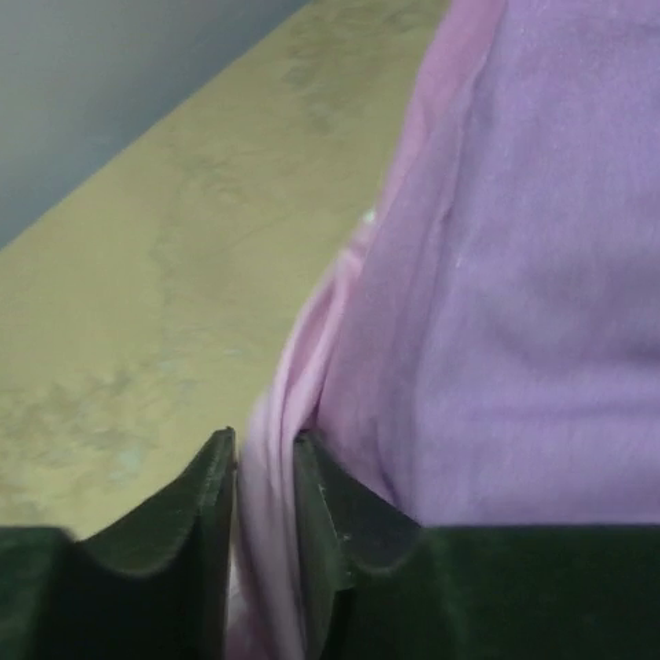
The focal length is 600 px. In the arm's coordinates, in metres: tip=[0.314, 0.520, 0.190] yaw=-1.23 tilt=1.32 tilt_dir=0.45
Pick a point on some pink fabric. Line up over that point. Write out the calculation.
Pink fabric: pixel (340, 345)
Spot straight below the gripper: (401, 543)
Offset right in the picture ≈ 0.016 m (measured in the arm's xy plane; from this camera angle, the point appears left of the landing spot)
Offset up in the picture ≈ 0.030 m
Picture right, in the arm's axes = (cos(yaw), sin(yaw)) = (cos(-1.23), sin(-1.23)) = (0.334, -0.942)
Picture up, in the arm's axes = (-sin(yaw), cos(yaw)) = (0.942, 0.334)
Move = offset right × picture right + offset up × picture up = 0.016 × (0.334, -0.942) + 0.030 × (0.942, 0.334) = (0.034, -0.005) m
Target = tip + move = (0.314, 0.520) + (0.034, -0.005) = (0.348, 0.515) m
Length of the move = √(0.034² + (-0.005)²) = 0.034 m
Lined up before the move (within 0.02 m)? 0.034 ≥ 0.02, so no
